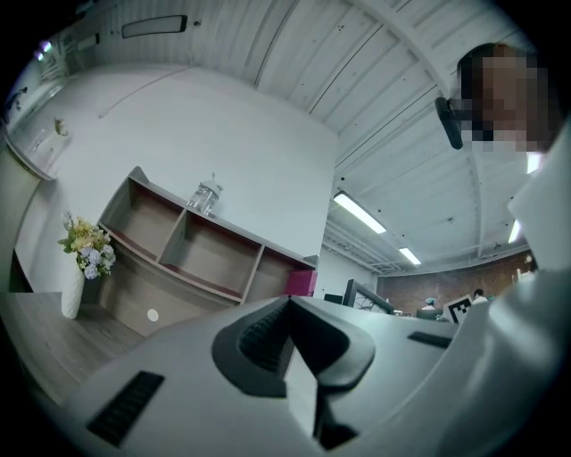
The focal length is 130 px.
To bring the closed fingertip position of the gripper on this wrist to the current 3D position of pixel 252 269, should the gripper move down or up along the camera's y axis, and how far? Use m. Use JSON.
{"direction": "down", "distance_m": 0.088}

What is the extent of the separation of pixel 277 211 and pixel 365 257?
448.5 cm

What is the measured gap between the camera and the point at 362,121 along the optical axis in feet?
3.85

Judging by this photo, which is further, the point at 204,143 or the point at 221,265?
the point at 204,143

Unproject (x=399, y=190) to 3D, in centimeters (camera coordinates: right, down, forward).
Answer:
(182.1, -62.6, 174.8)

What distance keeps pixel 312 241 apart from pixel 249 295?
1.453ft

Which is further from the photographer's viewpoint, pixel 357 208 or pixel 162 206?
pixel 357 208

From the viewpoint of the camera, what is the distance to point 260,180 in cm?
72.2

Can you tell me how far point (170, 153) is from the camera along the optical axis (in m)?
0.53

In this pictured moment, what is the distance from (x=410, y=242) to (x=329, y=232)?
224.0cm

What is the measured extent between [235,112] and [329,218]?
260.7cm

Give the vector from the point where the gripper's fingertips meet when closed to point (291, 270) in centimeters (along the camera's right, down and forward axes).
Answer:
(1.7, 15.1, 54.7)

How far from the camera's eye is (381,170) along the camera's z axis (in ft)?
5.25

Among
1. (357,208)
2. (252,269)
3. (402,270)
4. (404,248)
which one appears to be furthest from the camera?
(402,270)

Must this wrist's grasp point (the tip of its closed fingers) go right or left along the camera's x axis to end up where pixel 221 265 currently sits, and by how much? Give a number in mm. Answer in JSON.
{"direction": "left", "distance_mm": 280}

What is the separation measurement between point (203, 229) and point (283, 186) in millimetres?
491

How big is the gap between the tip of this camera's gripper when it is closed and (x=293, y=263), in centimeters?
51.1

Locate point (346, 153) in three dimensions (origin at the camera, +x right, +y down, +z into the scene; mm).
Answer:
(829, -1037, 1615)

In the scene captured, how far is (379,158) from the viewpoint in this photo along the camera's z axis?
1473 mm

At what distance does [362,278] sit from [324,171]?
5.03 metres

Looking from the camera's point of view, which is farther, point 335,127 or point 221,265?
point 335,127

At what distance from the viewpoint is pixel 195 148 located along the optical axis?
23.58 inches

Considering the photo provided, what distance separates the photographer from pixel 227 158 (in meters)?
0.67

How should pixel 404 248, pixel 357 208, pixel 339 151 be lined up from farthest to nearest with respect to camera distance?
pixel 404 248 → pixel 357 208 → pixel 339 151

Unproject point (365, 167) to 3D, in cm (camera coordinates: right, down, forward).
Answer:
(114.1, -89.6, 167.7)

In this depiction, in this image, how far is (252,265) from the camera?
49.8 cm

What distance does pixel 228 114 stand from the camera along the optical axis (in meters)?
0.77
